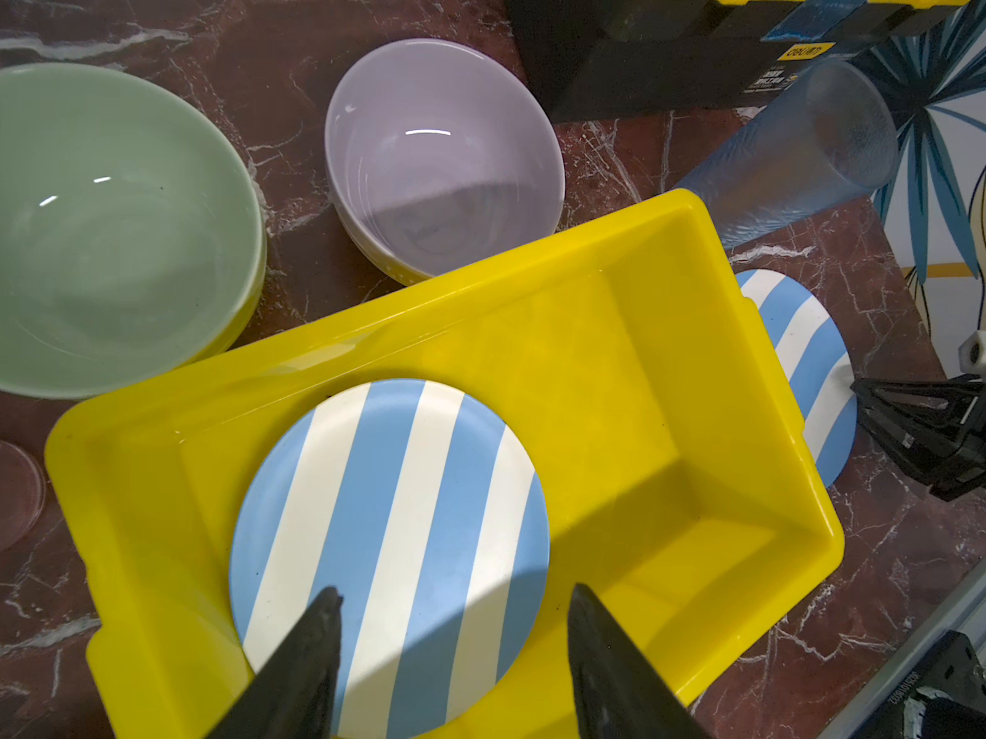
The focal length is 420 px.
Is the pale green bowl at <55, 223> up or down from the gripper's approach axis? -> Up
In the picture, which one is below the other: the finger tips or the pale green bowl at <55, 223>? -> The finger tips
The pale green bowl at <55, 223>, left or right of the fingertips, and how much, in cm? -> Left 21.9cm
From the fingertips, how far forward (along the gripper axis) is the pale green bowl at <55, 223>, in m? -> Roughly 0.180m
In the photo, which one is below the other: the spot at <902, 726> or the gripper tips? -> The spot at <902, 726>
